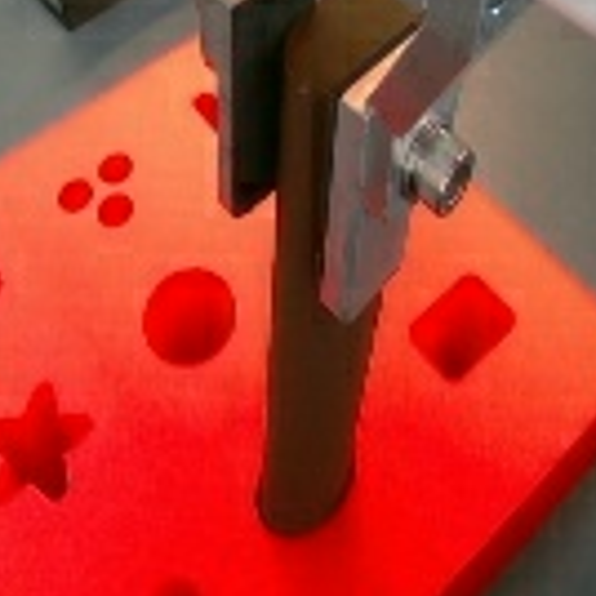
- If you stretched a string from the spot at pixel (202, 86) straight to the spot at pixel (113, 229), how long would it be? (Unit: meters) Just the number.
= 0.075
- what's the real distance the spot at pixel (509, 438) to the spot at pixel (455, 540)
(Unit: meters) Just the number.
= 0.035
- Is the spot at pixel (509, 438) less than 0.4 m away from where the picture was taken? Write 1 for yes and 0 for no.
= 1
